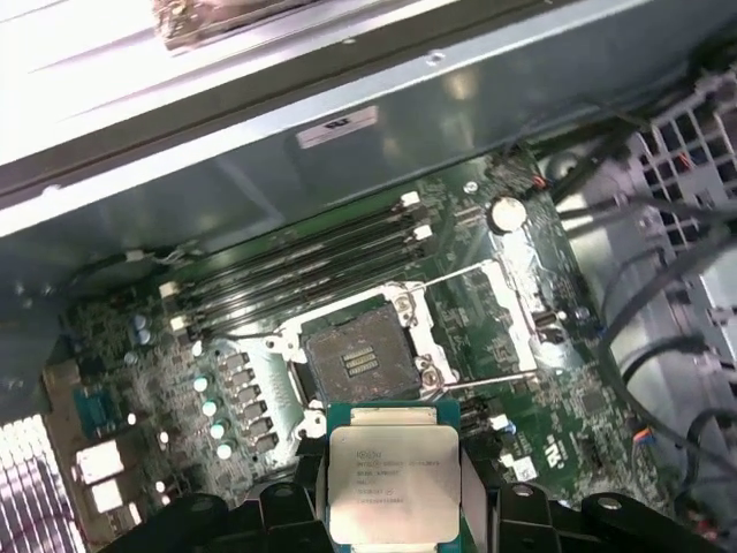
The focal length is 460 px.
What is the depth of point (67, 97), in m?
0.30
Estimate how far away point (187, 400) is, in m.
0.27
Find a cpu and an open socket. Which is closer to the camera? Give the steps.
Cpu: at (394, 472), depth: about 14.4 cm
Open socket: at (355, 349), depth: about 27.1 cm
Depths: 14.4 < 27.1
Closer to the camera: cpu
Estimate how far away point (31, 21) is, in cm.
30.7
